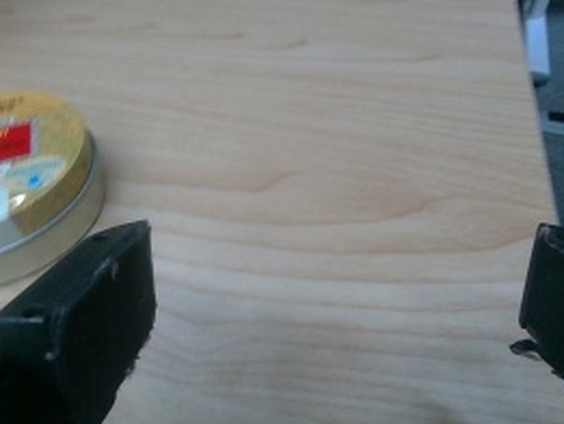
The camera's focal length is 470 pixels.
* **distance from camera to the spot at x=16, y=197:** 13.5 cm
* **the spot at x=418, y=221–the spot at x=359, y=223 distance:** 2.0 cm
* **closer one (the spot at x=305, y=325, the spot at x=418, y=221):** the spot at x=305, y=325
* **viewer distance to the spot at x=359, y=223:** 16.0 cm
